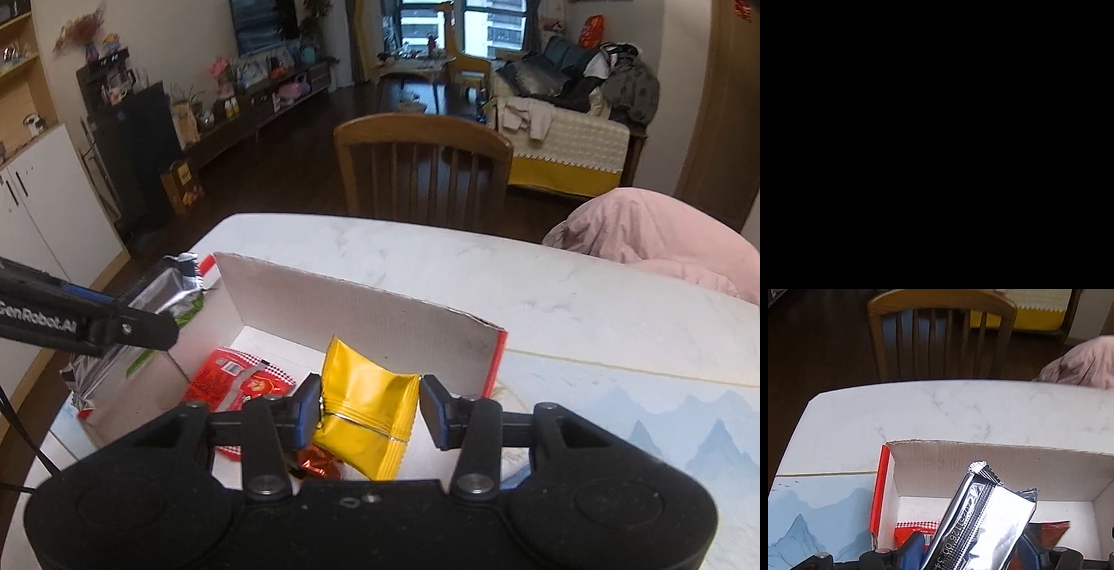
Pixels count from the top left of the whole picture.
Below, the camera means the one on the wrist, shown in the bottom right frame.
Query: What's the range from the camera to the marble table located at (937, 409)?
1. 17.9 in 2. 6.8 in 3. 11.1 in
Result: 1
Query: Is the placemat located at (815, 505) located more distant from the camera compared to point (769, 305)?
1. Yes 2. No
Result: 2
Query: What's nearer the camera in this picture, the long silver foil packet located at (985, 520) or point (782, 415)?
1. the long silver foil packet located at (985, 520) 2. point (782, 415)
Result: 1
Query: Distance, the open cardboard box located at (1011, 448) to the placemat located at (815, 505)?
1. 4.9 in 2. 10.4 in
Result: 2
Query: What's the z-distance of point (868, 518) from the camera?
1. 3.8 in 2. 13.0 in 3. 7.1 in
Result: 2
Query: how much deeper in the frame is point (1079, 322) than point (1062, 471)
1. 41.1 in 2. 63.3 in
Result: 2
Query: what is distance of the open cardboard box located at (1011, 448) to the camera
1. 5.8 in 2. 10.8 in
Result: 2
